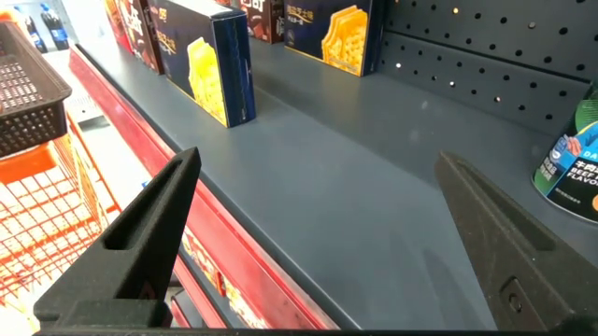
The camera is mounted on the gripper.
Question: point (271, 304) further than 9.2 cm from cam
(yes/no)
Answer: yes

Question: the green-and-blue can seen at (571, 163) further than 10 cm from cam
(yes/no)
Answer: yes

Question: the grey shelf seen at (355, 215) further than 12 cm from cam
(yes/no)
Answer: yes

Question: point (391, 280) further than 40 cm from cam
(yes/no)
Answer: no

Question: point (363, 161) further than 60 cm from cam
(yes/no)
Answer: no

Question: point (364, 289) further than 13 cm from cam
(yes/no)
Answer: yes

